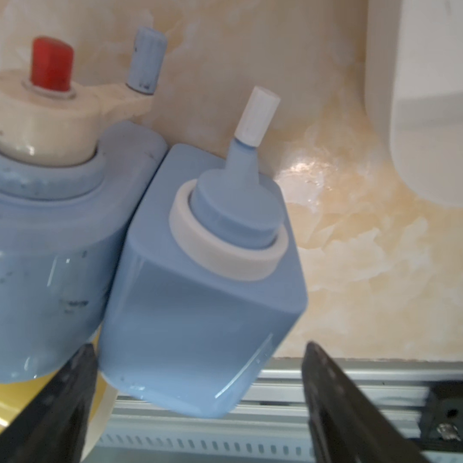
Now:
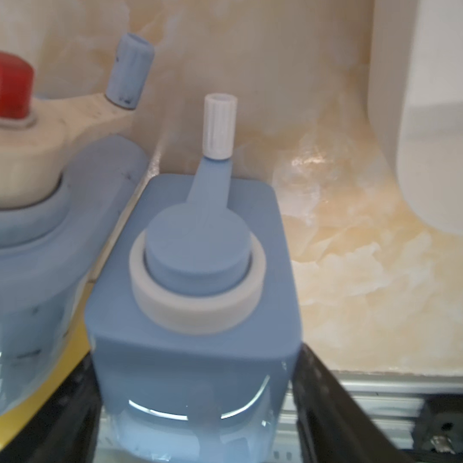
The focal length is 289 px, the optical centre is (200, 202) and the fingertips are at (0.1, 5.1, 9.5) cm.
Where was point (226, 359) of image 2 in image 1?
[249, 303]
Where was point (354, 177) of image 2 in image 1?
[355, 165]
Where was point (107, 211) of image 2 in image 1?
[136, 181]
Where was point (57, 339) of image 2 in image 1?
[97, 296]
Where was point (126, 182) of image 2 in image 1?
[150, 160]
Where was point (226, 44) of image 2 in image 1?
[239, 47]
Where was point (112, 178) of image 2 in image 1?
[138, 155]
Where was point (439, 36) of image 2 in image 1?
[425, 35]
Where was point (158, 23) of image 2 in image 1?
[178, 29]
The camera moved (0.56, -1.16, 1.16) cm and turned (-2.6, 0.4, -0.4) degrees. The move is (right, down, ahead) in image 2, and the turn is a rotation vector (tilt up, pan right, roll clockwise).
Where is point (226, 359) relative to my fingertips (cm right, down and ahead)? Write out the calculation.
Match in image 1: (249, 303)
Lens distortion: small
Without the rotation = (249, 303) rotated by (2.6, -0.4, 0.4) degrees = (246, 289)
Parallax in y = 289 - 359 = -70 px
Pixels from centre = 289 - 202 = 87 px
Depth = (focal length * move down - pixels from centre * move ahead) / parallax = (289 * (-1.16) - 87 * 1.16) / (-70) = (-335.24 - 100.92) / (-70) = -436.16 / (-70) = 6.2 cm
Right of the camera ≈ 0.6 cm
Down from the camera ≈ 3.2 cm
Offset = (right, down, depth) - fingertips = (0.6, 3.2, 6.2) - (0.1, 5.1, 9.5) = (0.5, -1.9, -3.3) cm
Is that point where the fingertips would close? no
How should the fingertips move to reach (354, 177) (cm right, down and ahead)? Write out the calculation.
Match in image 1: (355, 165)
Lens distortion: small
Without the rotation = (355, 165) rotated by (2.6, -0.4, 0.4) degrees = (354, 153)
Parallax in y = 153 - 177 = -24 px
Pixels from centre = 153 - 202 = -49 px
Depth = (focal length * move down - pixels from centre * move ahead) / parallax = (289 * (-1.16) - (-49) * 1.16) / (-24) = (-335.24 - (-56.84)) / (-24) = -278.4 / (-24) = 11.6 cm
Right of the camera = (x - centre x) * depth / focal length = (354 - 200) * 11.6 / 289 = 6.2 cm
Down from the camera = (y - centre y) * depth / focal length = (177 - 202) * 11.6 / 289 = -1.0 cm
Offset = (right, down, depth) - fingertips = (6.2, -1.0, 11.6) - (0.1, 5.1, 9.5) = (6.1, -6.1, 2.1) cm
Is that point where the fingertips would close? no
